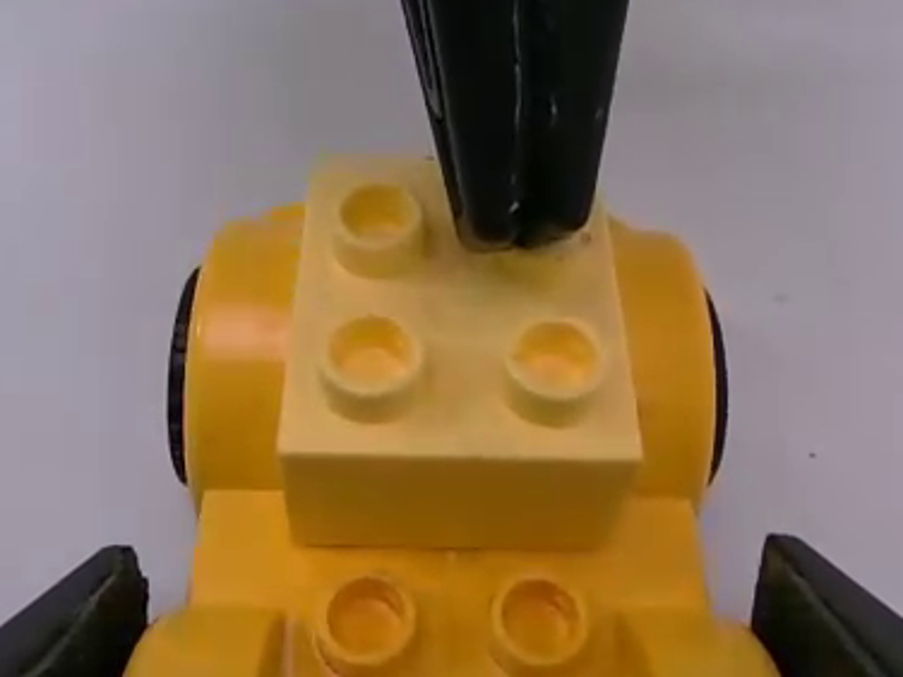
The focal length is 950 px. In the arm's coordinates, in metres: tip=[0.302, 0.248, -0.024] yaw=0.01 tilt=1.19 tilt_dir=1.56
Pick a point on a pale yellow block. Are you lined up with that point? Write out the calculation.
Pale yellow block: at (457, 493)
Spot straight below the gripper: (454, 596)
Offset right in the picture ≈ -0.001 m
Offset up in the picture ≈ 0.004 m
Picture right, in the arm's axes = (cos(yaw), sin(yaw)) = (cos(0.01), sin(0.01)) = (1.000, 0.010)
Picture up, in the arm's axes = (-sin(yaw), cos(yaw)) = (-0.010, 1.000)
Move = offset right × picture right + offset up × picture up = -0.001 × (1.000, 0.010) + 0.004 × (-0.010, 1.000) = (-0.001, 0.004) m
Goal = tip + move = (0.302, 0.248) + (-0.001, 0.004) = (0.301, 0.252) m
Length of the move = √((-0.001)² + 0.004²) = 0.004 m
Lined up (within 0.02 m)? 0.004 < 0.02, so yes
